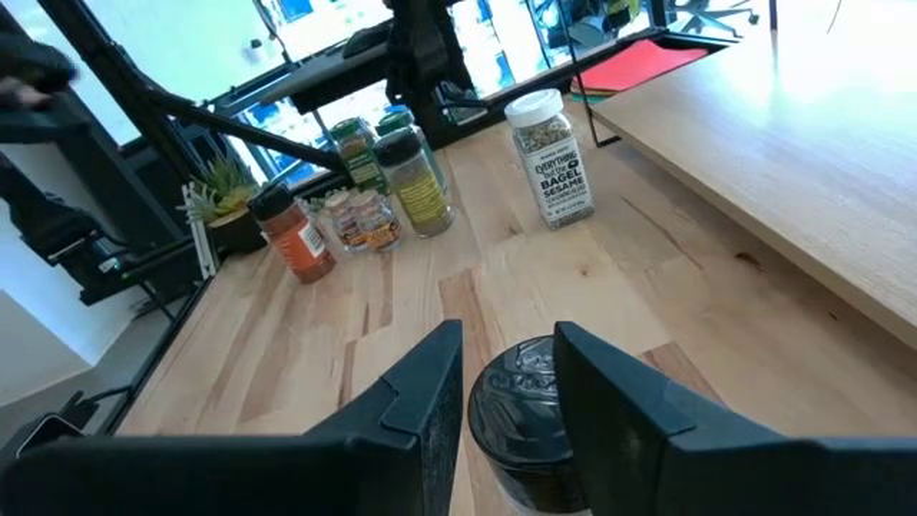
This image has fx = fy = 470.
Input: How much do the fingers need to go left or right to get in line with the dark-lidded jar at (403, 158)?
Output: 7.2 cm to the left
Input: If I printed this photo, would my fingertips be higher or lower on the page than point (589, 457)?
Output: higher
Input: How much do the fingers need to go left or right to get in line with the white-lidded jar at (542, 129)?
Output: 4.6 cm to the right
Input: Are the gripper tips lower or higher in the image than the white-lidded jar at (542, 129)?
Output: lower
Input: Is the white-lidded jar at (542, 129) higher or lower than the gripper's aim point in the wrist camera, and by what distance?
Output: 2.6 cm up
